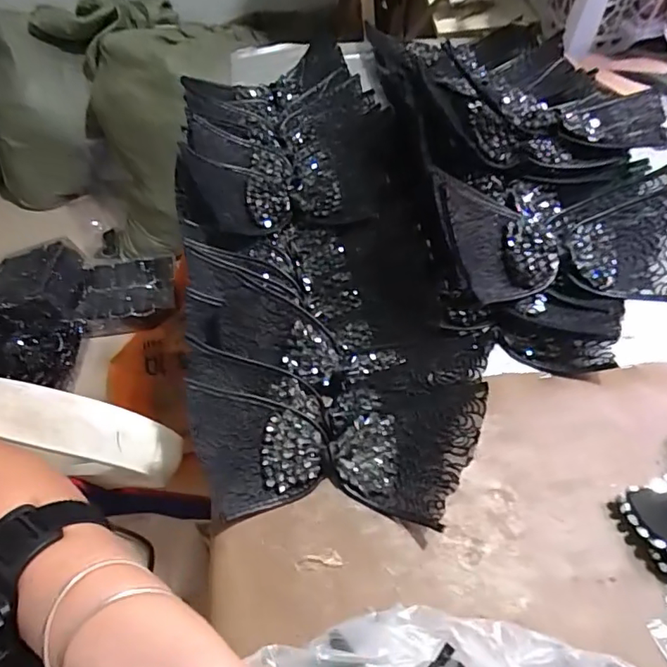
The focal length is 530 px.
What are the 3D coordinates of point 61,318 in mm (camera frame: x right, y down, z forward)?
(-658, -36, 1199)

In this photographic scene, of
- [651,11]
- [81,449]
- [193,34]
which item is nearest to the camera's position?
[81,449]

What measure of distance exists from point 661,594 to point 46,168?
151.0cm

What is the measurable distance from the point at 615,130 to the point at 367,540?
412mm

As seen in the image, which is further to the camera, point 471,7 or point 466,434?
point 471,7

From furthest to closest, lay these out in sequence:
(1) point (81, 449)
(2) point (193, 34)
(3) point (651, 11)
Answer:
(2) point (193, 34) > (3) point (651, 11) > (1) point (81, 449)

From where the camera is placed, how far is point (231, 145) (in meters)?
0.52

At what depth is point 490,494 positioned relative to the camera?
0.39 m

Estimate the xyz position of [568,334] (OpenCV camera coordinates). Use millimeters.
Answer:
(181, 1, 436)

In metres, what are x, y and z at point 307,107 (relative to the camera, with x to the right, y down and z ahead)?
(-0.034, -0.259, 0.608)

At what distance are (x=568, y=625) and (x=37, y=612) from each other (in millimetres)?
313

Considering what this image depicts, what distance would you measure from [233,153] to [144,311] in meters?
0.84

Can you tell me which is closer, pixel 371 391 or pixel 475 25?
pixel 371 391

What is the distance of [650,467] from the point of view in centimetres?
41.6

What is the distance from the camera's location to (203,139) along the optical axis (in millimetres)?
497

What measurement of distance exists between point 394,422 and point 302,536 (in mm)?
103

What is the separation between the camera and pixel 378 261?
45.1cm

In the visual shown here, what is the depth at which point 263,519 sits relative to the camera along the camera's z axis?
369mm

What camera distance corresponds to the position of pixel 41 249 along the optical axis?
123.8cm

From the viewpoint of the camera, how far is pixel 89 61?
130.1 centimetres

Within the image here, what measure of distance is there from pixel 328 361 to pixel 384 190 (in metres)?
0.18

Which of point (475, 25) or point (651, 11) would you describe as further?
point (475, 25)

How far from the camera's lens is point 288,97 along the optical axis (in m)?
0.63
